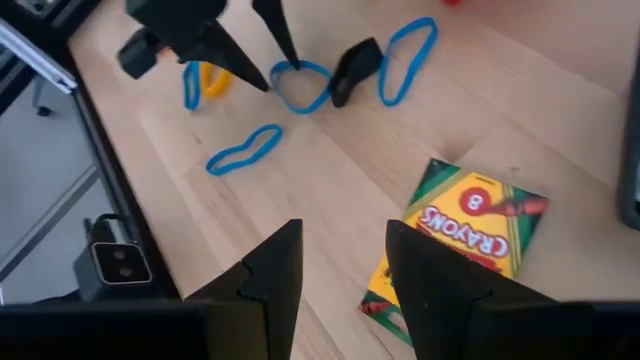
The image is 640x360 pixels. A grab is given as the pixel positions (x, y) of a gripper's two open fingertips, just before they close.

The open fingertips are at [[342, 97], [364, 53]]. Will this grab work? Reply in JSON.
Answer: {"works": false, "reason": "too_narrow"}

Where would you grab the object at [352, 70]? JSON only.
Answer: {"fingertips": [[325, 112], [385, 39]]}

